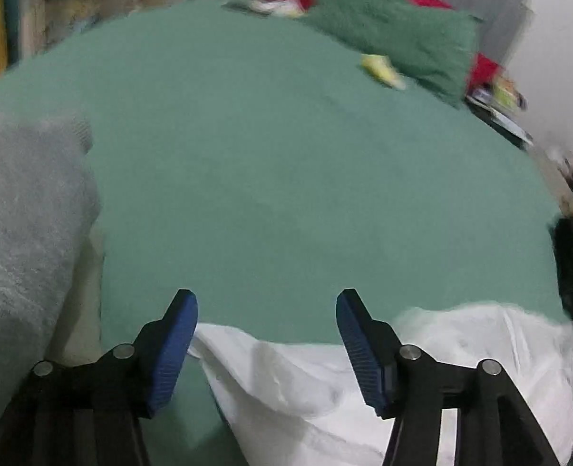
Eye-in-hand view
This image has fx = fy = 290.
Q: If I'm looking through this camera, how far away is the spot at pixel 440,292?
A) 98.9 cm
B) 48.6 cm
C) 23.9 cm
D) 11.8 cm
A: C) 23.9 cm
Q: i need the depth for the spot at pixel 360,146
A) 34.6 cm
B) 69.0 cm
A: A) 34.6 cm
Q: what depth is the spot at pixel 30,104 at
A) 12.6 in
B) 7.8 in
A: B) 7.8 in
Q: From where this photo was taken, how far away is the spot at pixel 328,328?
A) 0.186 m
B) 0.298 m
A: A) 0.186 m
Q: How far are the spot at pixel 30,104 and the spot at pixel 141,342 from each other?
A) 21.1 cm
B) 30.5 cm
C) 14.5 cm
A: B) 30.5 cm
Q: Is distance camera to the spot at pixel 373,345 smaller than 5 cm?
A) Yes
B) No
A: B) No
